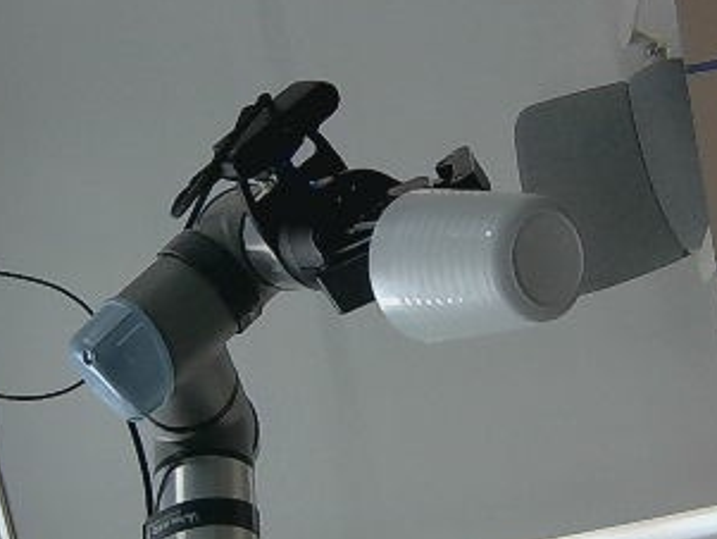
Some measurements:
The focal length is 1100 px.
Q: Give me the depth of the surface at [584, 101].
A: 2.28 m B: 4.89 m
A: A: 2.28 m
Q: Tell me: the surface at [558, 177] or the surface at [198, 525], which is nearer the camera?
A: the surface at [198, 525] B: the surface at [558, 177]
A: A: the surface at [198, 525]
Q: closer one? the surface at [687, 211] / the surface at [432, 373]
A: the surface at [687, 211] B: the surface at [432, 373]
A: A: the surface at [687, 211]
